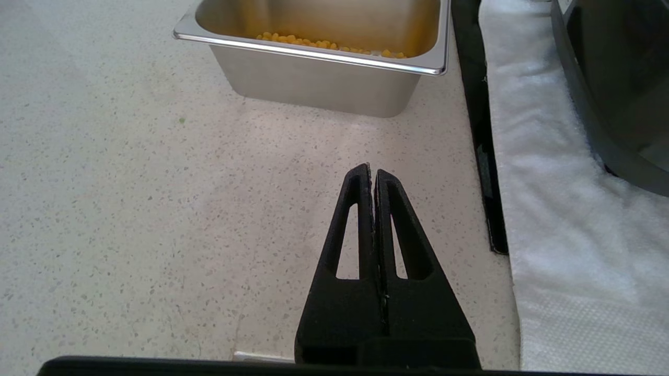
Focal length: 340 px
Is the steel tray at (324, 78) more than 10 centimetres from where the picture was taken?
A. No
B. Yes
B.
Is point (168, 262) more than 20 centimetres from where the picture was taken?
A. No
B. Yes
B.
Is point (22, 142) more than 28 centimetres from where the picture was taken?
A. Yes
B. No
A.
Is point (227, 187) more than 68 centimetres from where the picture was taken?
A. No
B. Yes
A.
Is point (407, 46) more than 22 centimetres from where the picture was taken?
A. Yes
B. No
A.
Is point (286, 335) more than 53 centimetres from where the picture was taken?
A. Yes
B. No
B.
